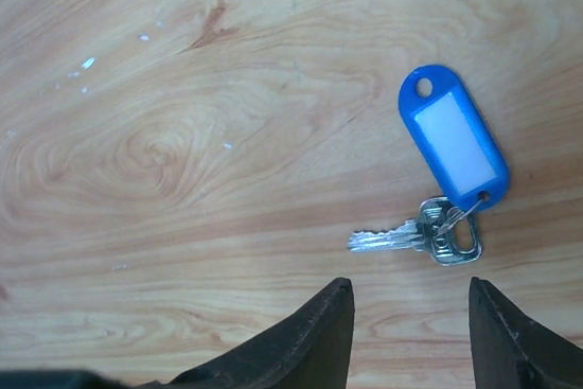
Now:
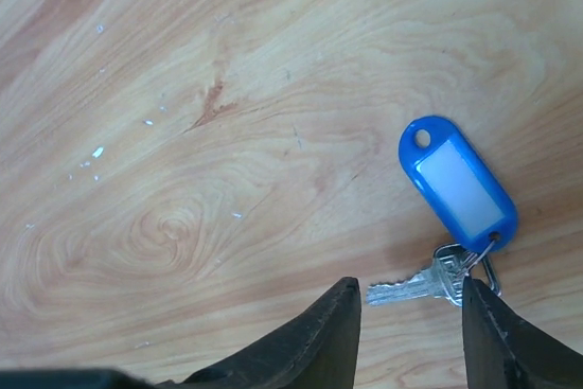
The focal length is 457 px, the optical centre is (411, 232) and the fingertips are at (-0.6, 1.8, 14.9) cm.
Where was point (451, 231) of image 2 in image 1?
[441, 186]
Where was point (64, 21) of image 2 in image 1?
out of view
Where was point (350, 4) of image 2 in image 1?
out of view
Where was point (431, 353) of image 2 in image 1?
[406, 306]
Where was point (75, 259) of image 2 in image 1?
[57, 173]
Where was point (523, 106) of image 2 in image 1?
[530, 66]
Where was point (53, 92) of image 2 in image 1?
out of view
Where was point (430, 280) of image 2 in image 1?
[415, 233]
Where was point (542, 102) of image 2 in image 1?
[550, 63]
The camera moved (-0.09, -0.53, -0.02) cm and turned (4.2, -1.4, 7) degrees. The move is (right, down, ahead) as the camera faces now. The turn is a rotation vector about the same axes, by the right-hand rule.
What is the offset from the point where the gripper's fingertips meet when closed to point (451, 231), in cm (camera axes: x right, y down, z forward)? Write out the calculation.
In image 1: (441, 186)
Lens distortion: small, but the point shifts too little to triangulate reliably
Depth ≈ 14.8 cm
Right of the camera = (x - centre x) * depth / focal length = (451 - 411) * 14.8 / 457 = 1.3 cm
Down from the camera = (y - centre y) * depth / focal length = (231 - 232) * 14.8 / 457 = 0.0 cm
Offset = (right, down, depth) - fingertips = (1.3, 0.0, 14.8) - (-0.6, 1.8, 14.9) = (1.9, -1.8, -0.1) cm
Between the fingers? maybe
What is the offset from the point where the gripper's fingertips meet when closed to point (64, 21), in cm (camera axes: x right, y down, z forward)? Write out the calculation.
In image 1: out of view, so can't triangulate
Depth ≈ 18.6 cm
Right of the camera ≈ -14.4 cm
Down from the camera ≈ -8.7 cm
Offset = (right, down, depth) - fingertips = (-14.4, -8.7, 18.6) - (-0.6, 1.8, 14.9) = (-13.8, -10.5, 3.7) cm
Between the fingers? no
